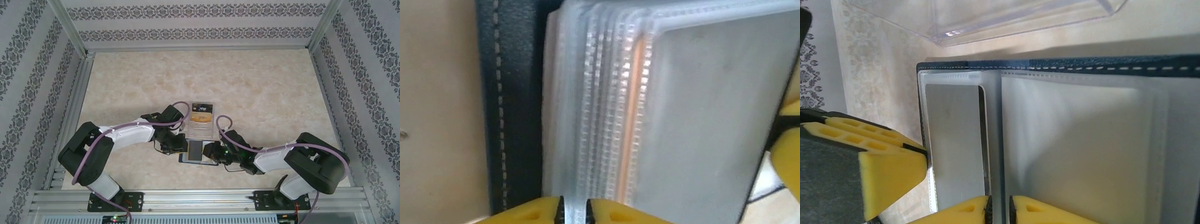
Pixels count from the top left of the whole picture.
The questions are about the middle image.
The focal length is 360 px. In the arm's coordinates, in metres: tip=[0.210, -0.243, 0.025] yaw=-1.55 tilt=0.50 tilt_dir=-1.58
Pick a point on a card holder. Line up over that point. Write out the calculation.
Card holder: at (502, 91)
Spot straight below the gripper: (575, 214)
Offset right in the picture ≈ -0.013 m
Offset up in the picture ≈ 0.035 m
Picture right, in the arm's axes = (cos(yaw), sin(yaw)) = (cos(-1.55), sin(-1.55)) = (0.021, -1.000)
Picture up, in the arm's axes = (-sin(yaw), cos(yaw)) = (1.000, 0.021)
Move = offset right × picture right + offset up × picture up = -0.013 × (0.021, -1.000) + 0.035 × (1.000, 0.021) = (0.035, 0.014) m
New position = tip + move = (0.210, -0.243) + (0.035, 0.014) = (0.245, -0.229) m
Length of the move = √(0.035² + 0.014²) = 0.038 m
Lined up before the move (within 0.02 m)? 0.038 ≥ 0.02, so no
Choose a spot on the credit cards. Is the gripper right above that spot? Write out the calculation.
Credit cards: at (706, 109)
Spot straight below the gripper: (575, 214)
Offset right in the picture ≈ 0.038 m
Offset up in the picture ≈ 0.023 m
Picture right, in the arm's axes = (cos(yaw), sin(yaw)) = (cos(-1.55), sin(-1.55)) = (0.021, -1.000)
Picture up, in the arm's axes = (-sin(yaw), cos(yaw)) = (1.000, 0.021)
Move = offset right × picture right + offset up × picture up = 0.038 × (0.021, -1.000) + 0.023 × (1.000, 0.021) = (0.024, -0.038) m
New position = tip + move = (0.210, -0.243) + (0.024, -0.038) = (0.234, -0.281) m
Length of the move = √(0.024² + (-0.038)²) = 0.045 m
Lined up (within 0.02 m)? 0.045 ≥ 0.02, so no
